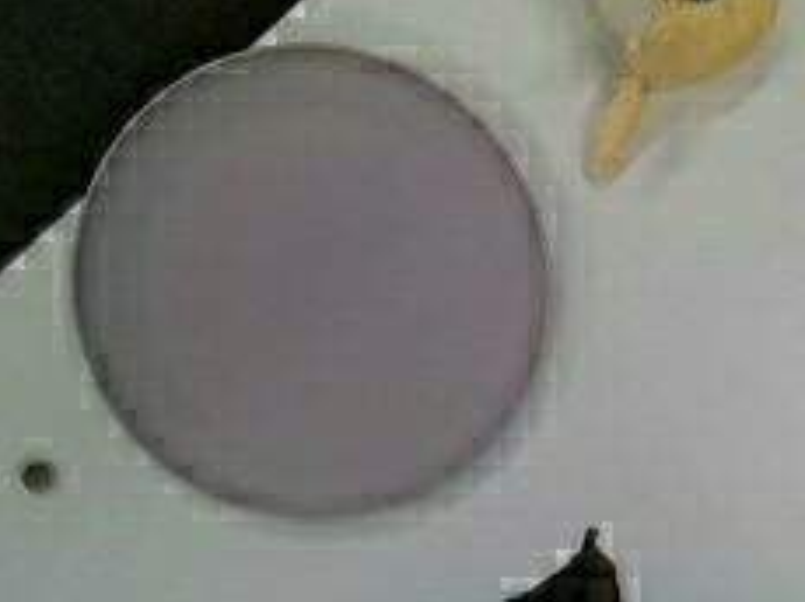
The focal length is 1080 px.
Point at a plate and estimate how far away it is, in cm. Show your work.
Location: (309, 281)
Edges: (311, 43), (311, 512)
Apparent size = 512 - 43 = 469 px
Real size ~ 24.0 cm
Depth = focal length * real size / apparent size = 1080 * 24.0 / 469 = 55.3 cm
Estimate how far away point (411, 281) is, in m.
0.556
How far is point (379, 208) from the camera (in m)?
0.554
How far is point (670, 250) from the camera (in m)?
0.580
